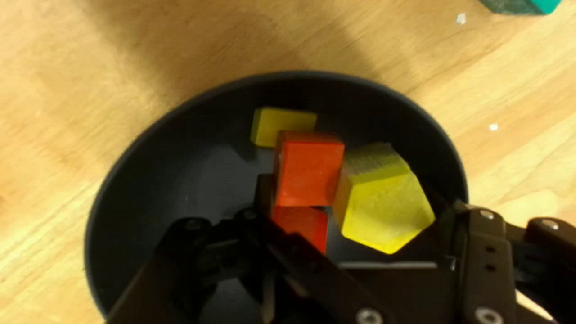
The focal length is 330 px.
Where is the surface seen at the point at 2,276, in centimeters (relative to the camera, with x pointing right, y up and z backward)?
(-17.3, -6.8, -19.9)

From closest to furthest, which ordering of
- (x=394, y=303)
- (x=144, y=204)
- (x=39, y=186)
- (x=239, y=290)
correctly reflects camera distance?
1. (x=394, y=303)
2. (x=144, y=204)
3. (x=39, y=186)
4. (x=239, y=290)

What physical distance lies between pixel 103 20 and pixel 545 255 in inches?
7.86

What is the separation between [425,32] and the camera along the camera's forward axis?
182 millimetres

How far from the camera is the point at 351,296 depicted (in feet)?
0.239

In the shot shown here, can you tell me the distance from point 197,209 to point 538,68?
22.8cm

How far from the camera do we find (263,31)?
16.6 cm

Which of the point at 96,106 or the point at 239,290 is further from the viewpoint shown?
the point at 239,290

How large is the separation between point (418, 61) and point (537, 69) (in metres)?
0.084

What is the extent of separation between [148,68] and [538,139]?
25.6 cm

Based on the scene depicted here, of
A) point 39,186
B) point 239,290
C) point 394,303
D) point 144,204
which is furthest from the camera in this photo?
point 239,290

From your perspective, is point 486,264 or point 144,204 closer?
point 486,264

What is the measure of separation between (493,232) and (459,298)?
45 millimetres

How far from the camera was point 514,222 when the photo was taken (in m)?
0.264

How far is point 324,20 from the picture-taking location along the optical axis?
0.170m

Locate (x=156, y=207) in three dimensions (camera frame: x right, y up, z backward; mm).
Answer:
(-68, -22, -169)

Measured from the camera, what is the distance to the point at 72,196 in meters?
0.185

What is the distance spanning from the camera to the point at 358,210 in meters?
0.132

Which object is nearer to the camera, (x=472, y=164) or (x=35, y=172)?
(x=35, y=172)

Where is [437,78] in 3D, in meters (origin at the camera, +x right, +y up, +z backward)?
(0.088, 0.051, -0.196)

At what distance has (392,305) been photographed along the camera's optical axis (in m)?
0.081

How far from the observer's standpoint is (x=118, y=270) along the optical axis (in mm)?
148
